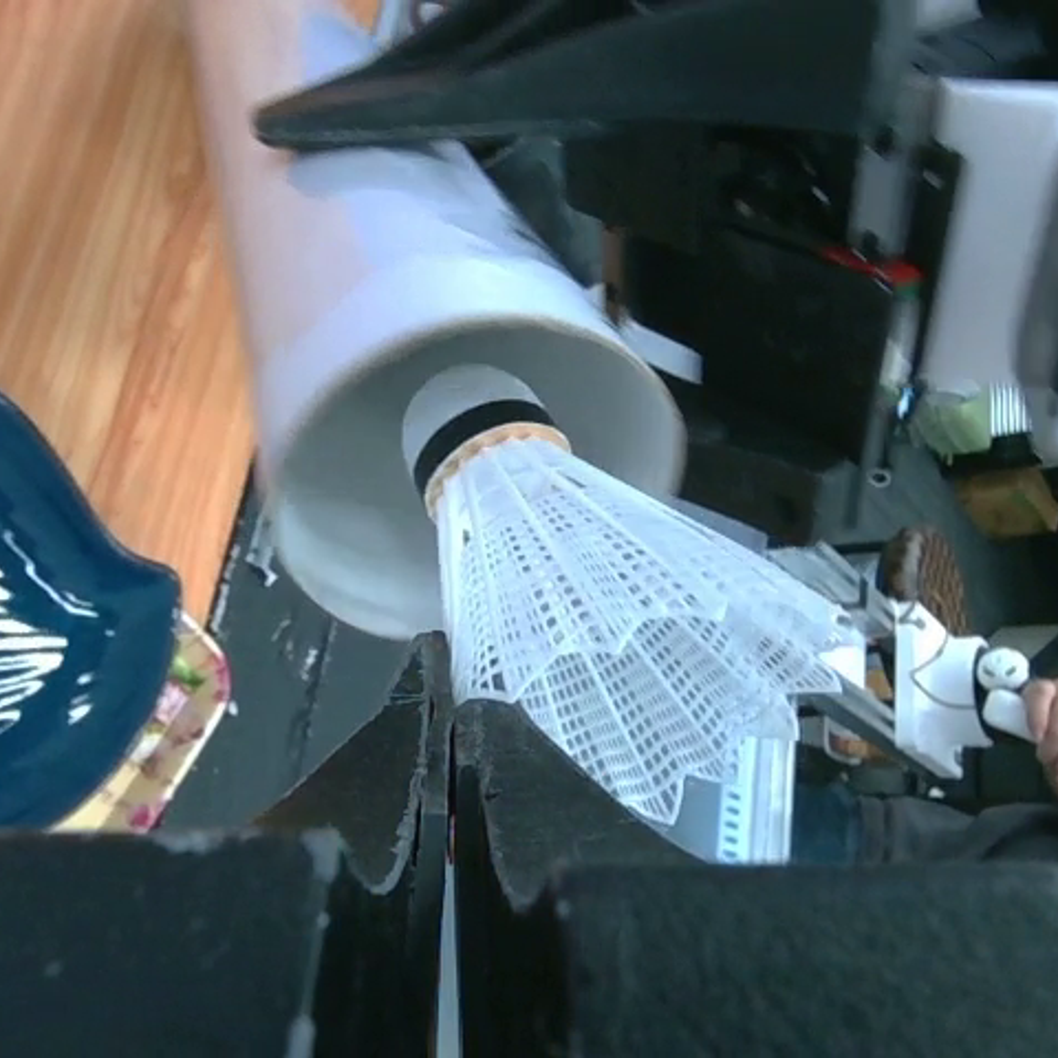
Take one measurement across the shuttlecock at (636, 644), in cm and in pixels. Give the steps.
Real size ≈ 6.1 cm
Endpoints: (422, 492), (763, 735)
Size in pixels = sqrt((763 - 422)^2 + (735 - 492)^2) = 419 px
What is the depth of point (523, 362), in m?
0.153
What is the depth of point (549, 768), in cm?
9.2
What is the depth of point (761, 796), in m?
0.770
